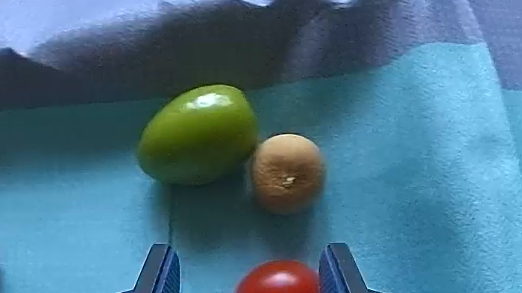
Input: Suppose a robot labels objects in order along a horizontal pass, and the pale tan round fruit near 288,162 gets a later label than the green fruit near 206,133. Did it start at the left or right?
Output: Left
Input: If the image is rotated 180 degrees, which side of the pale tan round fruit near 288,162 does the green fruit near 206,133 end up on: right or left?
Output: Right
